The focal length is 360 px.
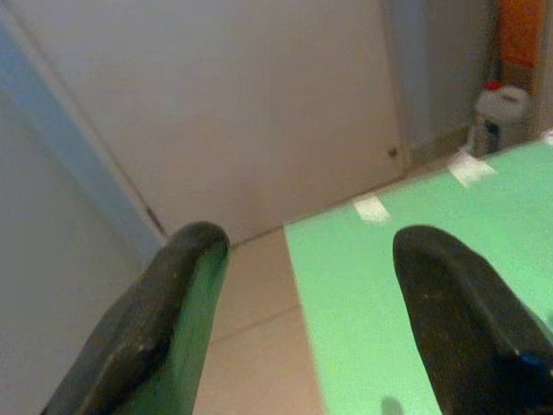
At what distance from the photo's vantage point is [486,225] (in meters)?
0.39

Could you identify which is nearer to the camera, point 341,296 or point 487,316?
point 487,316

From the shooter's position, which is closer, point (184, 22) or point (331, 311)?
point (331, 311)

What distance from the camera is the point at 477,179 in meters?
0.45

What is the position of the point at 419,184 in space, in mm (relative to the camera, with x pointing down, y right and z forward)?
(-31, 195, 489)

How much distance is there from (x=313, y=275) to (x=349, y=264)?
0.150 ft

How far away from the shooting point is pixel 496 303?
0.205 feet

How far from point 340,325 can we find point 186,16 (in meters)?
0.80

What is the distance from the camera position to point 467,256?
2.95 inches

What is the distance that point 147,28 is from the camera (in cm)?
85.2

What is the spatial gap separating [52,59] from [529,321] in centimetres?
105.2

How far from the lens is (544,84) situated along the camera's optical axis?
0.84m

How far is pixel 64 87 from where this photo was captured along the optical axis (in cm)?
88.4

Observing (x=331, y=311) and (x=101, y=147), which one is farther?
(x=101, y=147)

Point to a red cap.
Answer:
(492, 85)

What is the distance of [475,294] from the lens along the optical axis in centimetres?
6.5

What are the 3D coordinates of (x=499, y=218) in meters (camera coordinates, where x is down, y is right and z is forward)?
(0.012, 0.247, 0.396)
